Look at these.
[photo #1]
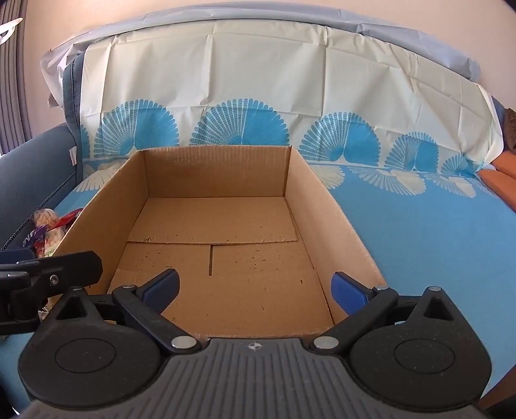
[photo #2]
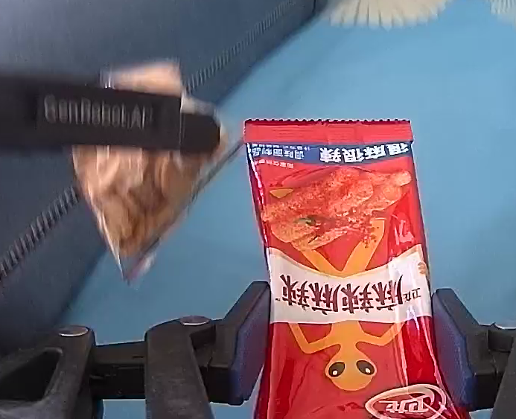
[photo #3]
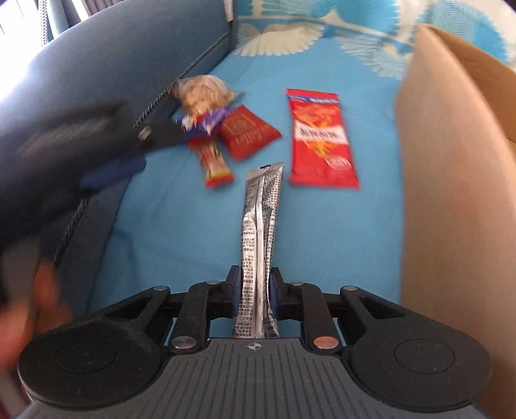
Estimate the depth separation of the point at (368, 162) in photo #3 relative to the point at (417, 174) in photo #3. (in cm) around 2.9 cm
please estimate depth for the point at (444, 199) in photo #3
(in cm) around 10.7 cm
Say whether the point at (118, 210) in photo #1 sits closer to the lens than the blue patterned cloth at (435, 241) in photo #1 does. yes
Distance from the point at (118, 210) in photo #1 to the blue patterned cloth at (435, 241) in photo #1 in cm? around 57.5 cm
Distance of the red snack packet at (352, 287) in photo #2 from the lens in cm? around 14.4 cm
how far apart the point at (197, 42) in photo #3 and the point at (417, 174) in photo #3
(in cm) around 34.7 cm
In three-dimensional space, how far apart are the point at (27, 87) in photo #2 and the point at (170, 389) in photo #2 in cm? around 9.8 cm
